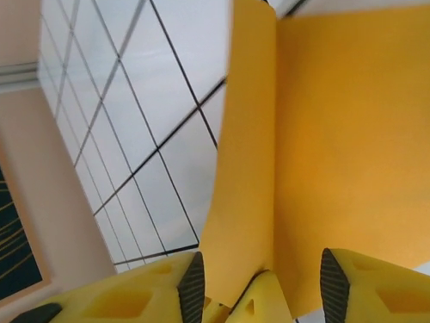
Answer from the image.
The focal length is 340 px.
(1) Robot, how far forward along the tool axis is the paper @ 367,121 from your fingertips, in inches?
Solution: 2.8 inches.
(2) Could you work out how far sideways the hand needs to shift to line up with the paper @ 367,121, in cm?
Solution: 4.8 centimetres to the right.
